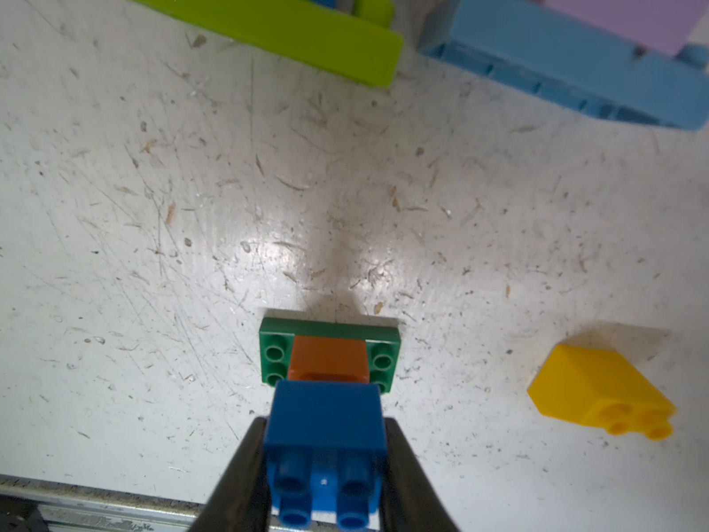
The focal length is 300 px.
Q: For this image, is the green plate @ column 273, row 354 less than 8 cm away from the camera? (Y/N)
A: N.
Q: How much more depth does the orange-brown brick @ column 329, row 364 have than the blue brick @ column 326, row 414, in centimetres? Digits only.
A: 3.5
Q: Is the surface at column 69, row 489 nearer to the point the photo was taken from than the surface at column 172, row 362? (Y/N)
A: N.
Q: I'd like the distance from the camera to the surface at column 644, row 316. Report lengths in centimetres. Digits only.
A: 14.2
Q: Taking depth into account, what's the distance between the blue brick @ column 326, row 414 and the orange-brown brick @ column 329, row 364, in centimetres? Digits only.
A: 3.5
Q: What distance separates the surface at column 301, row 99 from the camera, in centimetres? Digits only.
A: 9.4
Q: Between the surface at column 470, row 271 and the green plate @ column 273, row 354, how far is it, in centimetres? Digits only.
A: 9.2
